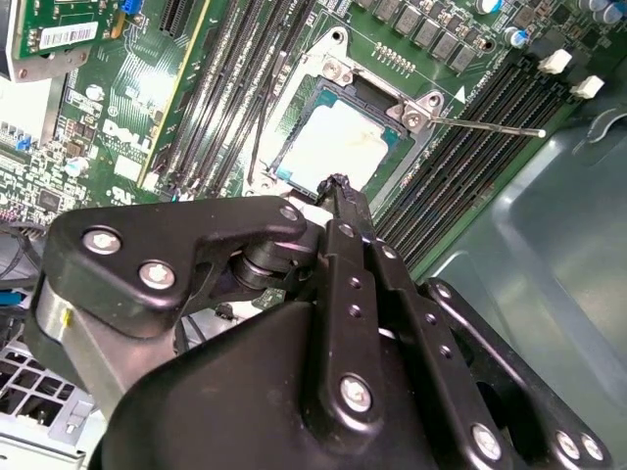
How far is pixel (514,29) located from pixel (558,204), in centimeters? Round it. Answer in JSON. -> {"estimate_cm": 8}
Camera-to-pixel (514,29) range, in centimeters? Round it. Answer in JSON. -> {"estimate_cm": 17}
Is pixel (47,213) nearer to the camera than pixel (558,204), or the other way round? Answer in JSON. -> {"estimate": "pixel (558,204)"}
